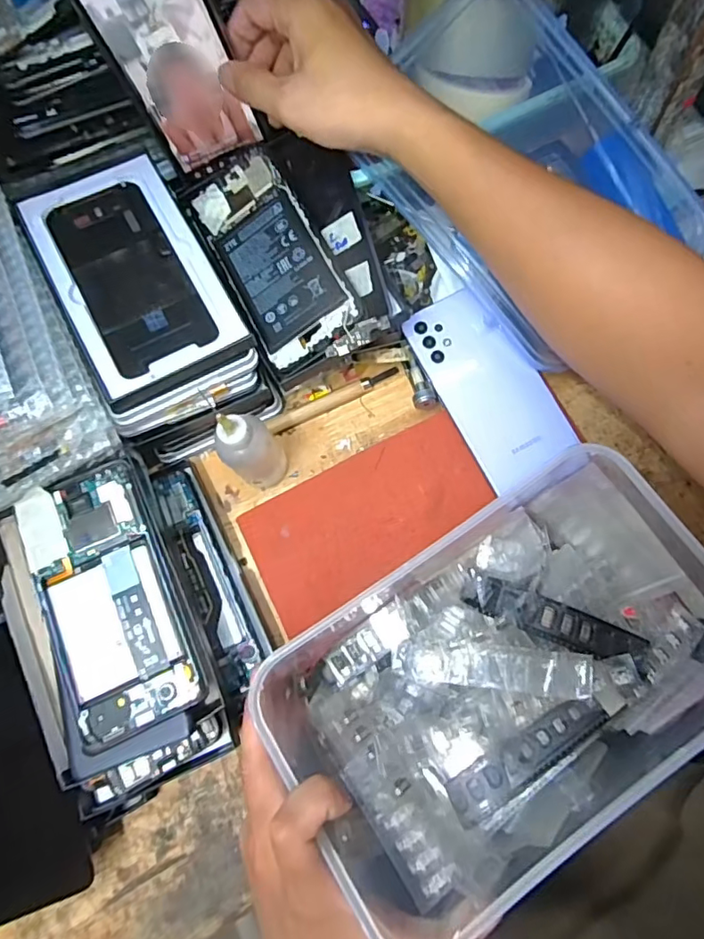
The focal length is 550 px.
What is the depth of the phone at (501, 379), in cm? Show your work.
Edges: (441, 299), (542, 472)
True size across the line of sight ≈ 14.8 cm
Size in pixels = sqrt((542 - 441)^2 + (472 - 299)^2) = 200 px
Depth = focal length * true size / size in pixels = 550 * 14.8 / 200 = 40.7 cm
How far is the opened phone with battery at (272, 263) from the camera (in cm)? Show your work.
Edges: (209, 167), (323, 356)
True size across the line of sight ≈ 15.8 cm
Size in pixels = sqrt((323 - 209)^2 + (356 - 167)^2) = 221 px
Depth = focal length * true size / size in pixels = 550 * 15.8 / 221 = 39.3 cm
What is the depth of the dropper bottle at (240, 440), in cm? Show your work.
Edges: (204, 394), (287, 467)
True size across the line of sight ≈ 7.2 cm
Size in pixels = sqrt((287 - 204)^2 + (467 - 394)^2) = 111 px
Depth = focal length * true size / size in pixels = 550 * 7.2 / 111 = 35.7 cm
